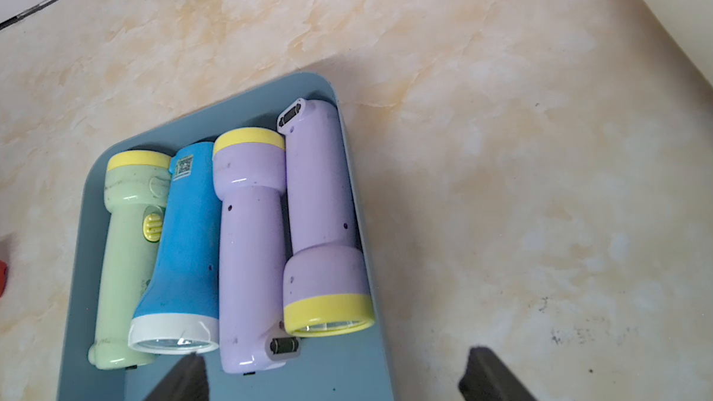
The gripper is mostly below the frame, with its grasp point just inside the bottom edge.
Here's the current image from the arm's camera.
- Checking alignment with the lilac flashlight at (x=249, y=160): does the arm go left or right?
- Left.
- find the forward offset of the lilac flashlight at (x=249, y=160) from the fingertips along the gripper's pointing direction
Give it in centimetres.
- 14.0 cm.
